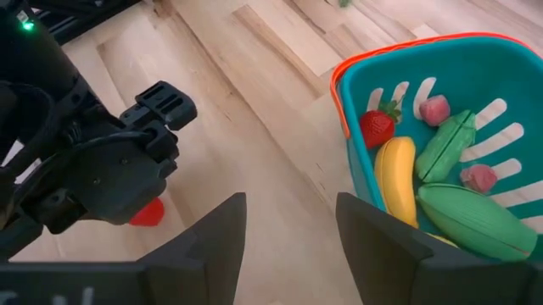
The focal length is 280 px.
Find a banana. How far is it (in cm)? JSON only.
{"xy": [394, 160], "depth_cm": 26.4}
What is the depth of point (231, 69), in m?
0.377
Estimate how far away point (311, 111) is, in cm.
33.6
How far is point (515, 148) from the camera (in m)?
0.244
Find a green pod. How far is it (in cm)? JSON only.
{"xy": [438, 159], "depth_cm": 26.6}
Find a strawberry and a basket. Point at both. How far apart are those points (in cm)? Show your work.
Strawberry: pixel (377, 119), depth ~ 27.8 cm
Basket: pixel (479, 68), depth ~ 24.8 cm
Difference in the image plane ~ 9.3 cm
Depth difference = 27.8 - 24.8 = 3.0 cm
Total distance = sqrt(difference in the image plane**2 + depth difference**2) = sqrt(9.3**2 + 3.0**2) = 9.8 cm
